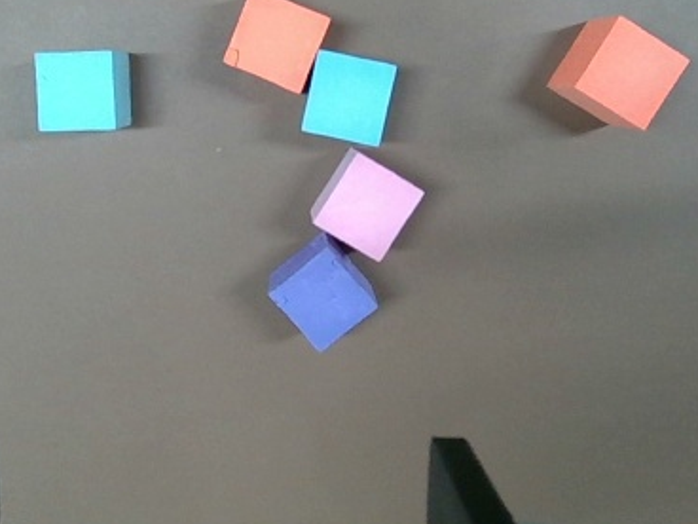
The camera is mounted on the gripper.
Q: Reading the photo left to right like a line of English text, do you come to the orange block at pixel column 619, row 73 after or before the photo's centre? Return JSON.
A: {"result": "after"}
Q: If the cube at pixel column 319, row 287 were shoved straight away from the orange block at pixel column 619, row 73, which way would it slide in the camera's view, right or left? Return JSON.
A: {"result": "left"}
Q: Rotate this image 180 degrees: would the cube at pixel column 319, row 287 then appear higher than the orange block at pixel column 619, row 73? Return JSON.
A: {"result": "yes"}
